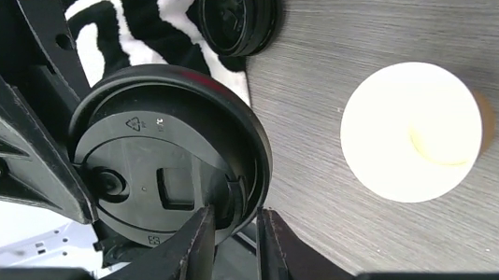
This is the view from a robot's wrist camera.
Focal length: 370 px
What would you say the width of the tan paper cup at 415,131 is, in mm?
It's about 87 mm across.
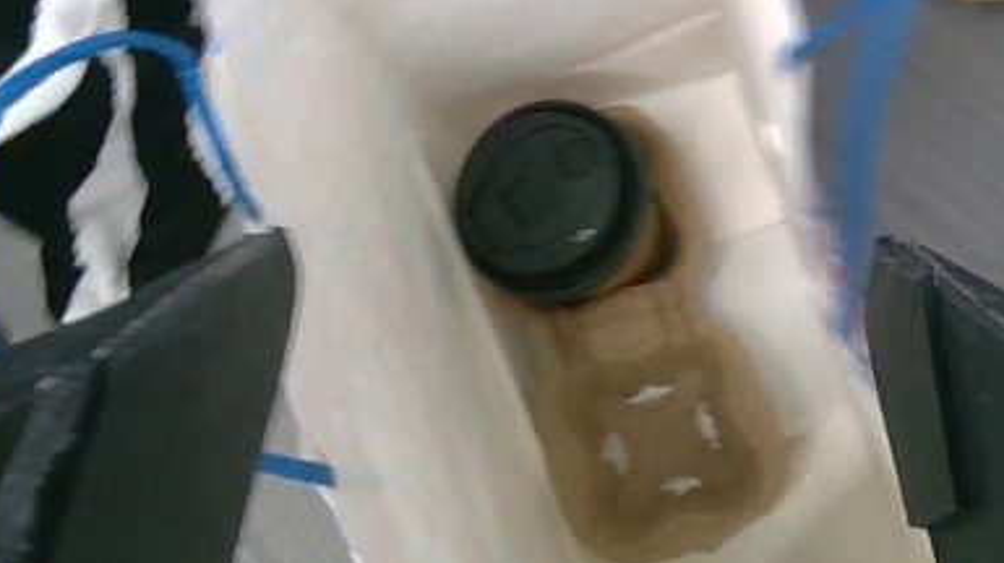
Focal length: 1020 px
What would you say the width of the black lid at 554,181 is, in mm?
It's about 82 mm across.
